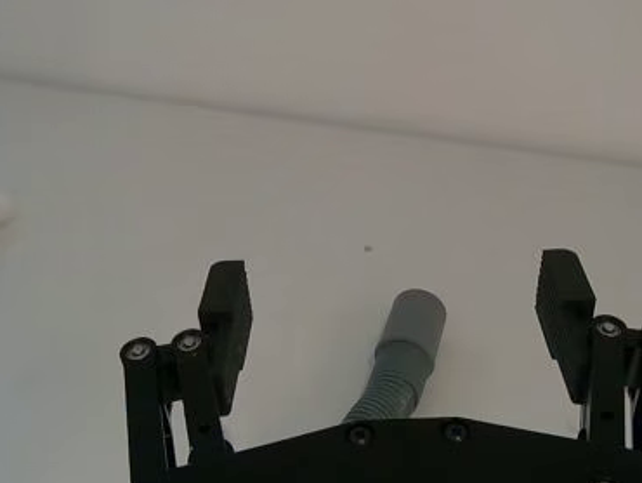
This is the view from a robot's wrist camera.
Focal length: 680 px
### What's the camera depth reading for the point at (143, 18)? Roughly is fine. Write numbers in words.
Fifty-seven centimetres

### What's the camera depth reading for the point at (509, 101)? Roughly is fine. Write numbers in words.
Fifty-one centimetres

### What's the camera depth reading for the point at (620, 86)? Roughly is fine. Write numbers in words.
Forty-eight centimetres

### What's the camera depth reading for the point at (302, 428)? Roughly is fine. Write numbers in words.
Thirty-one centimetres

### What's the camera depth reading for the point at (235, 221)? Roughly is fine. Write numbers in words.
Forty-four centimetres

